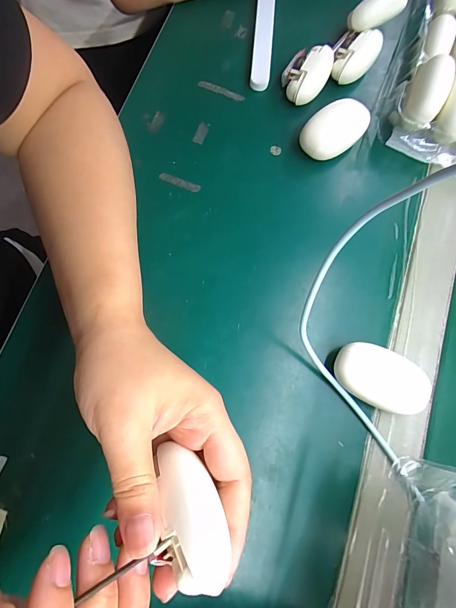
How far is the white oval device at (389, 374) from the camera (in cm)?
26.0
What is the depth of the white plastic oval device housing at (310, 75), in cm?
33.0
